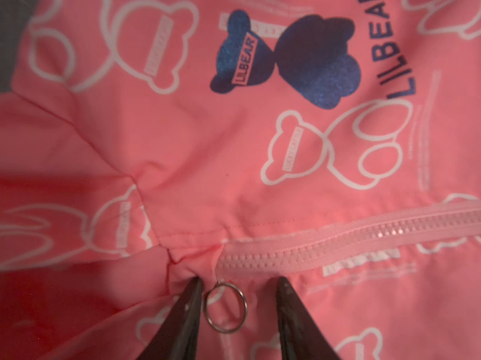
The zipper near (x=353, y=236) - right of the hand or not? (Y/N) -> Y
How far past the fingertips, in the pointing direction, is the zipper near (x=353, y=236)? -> 1.1 centimetres
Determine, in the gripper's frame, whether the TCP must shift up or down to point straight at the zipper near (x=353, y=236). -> up
